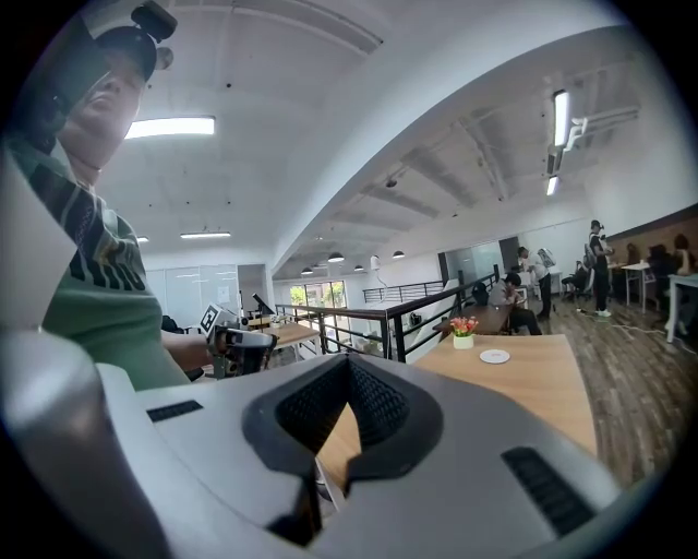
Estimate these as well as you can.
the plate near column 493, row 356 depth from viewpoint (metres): 0.64
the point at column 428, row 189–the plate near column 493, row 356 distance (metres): 4.94
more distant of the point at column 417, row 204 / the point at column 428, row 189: point at column 417, row 204
